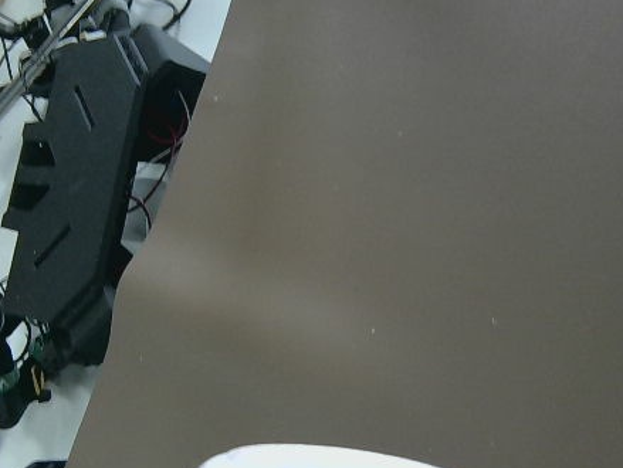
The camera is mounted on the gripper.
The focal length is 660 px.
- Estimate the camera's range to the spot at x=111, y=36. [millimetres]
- 558 mm
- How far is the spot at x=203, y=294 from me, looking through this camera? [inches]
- 18.0 in
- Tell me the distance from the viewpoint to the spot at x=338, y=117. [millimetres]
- 433 mm
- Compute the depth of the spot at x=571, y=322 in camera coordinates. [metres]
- 0.328 m
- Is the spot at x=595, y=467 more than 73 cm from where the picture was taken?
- no
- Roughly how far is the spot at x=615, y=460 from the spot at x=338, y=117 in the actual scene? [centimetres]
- 25.1 cm
